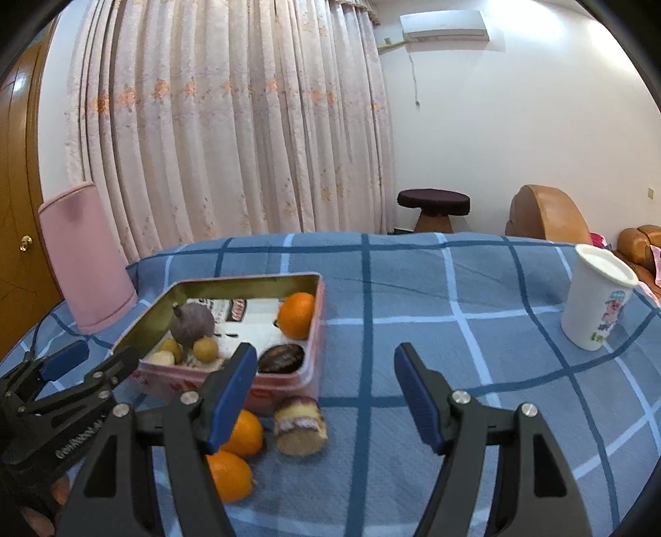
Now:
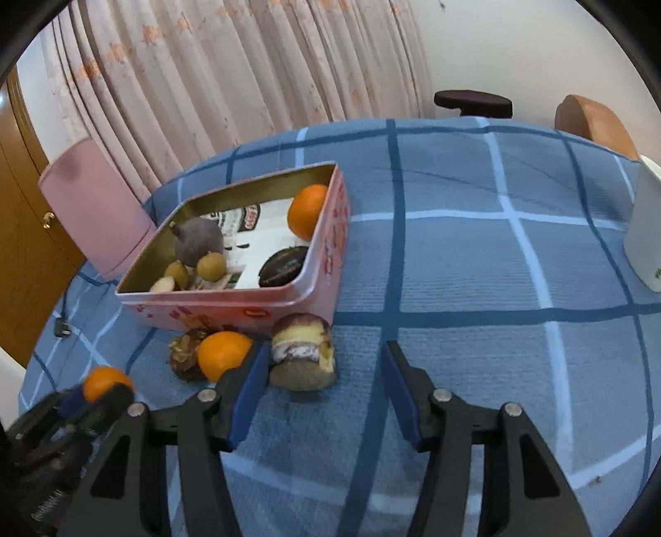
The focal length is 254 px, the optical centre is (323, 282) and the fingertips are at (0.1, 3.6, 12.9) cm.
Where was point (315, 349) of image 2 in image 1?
[315, 421]
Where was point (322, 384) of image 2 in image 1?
[315, 449]
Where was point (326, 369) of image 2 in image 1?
[322, 436]
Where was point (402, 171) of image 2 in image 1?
[371, 283]
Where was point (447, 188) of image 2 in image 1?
[408, 298]
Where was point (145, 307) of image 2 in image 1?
[143, 374]
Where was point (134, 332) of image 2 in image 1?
[121, 393]
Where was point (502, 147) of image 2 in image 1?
[456, 260]
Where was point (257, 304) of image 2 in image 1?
[264, 387]
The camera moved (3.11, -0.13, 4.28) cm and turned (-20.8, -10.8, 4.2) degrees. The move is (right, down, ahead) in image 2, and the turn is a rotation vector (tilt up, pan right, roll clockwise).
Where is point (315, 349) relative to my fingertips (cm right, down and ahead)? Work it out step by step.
In image 1: (315, 421)
Lens distortion: large, but it mostly cancels out here
Without the rotation = (315, 421) rotated by (20.8, 10.8, -4.2) degrees = (368, 317)
Shift in x = 368 - 315 = 53 px
Pixels from centre = 368 - 323 = 45 px
Depth = (focal length × move right - pixels from centre × move ahead) / shift = (254 × 3.11 - 45 × 4.28) / 53 = (789.94 - 192.6) / 53 = 597.34 / 53 = 11.3 cm
Right of the camera = (x - centre x) × depth / focal length = (315 - 323) × 11.3 / 254 = -0.4 cm
Down from the camera = (y - centre y) × depth / focal length = (349 - 282) × 11.3 / 254 = 3.0 cm
From the fingertips = (right, down, depth) - fingertips = (-0.4, 3.0, 11.3) - (0.1, 3.6, 12.9) = (-0.5, -0.6, -1.6) cm
Between the fingers? maybe
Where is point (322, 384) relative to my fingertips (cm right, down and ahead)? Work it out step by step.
In image 1: (315, 449)
Lens distortion: large, but it mostly cancels out here
Without the rotation = (315, 449) rotated by (20.8, 10.8, -4.2) degrees = (369, 338)
Shift in x = 369 - 322 = 47 px
Pixels from centre = 369 - 323 = 46 px
Depth = (focal length × move right - pixels from centre × move ahead) / shift = (254 × 3.11 - 46 × 4.28) / 47 = (789.94 - 196.88) / 47 = 593.06 / 47 = 12.6 cm
Right of the camera ≈ 0.0 cm
Down from the camera ≈ 5.3 cm
From the fingertips = (right, down, depth) - fingertips = (0.0, 5.3, 12.6) - (0.1, 3.6, 12.9) = (-0.1, 1.7, -0.3) cm
Between the fingers? maybe
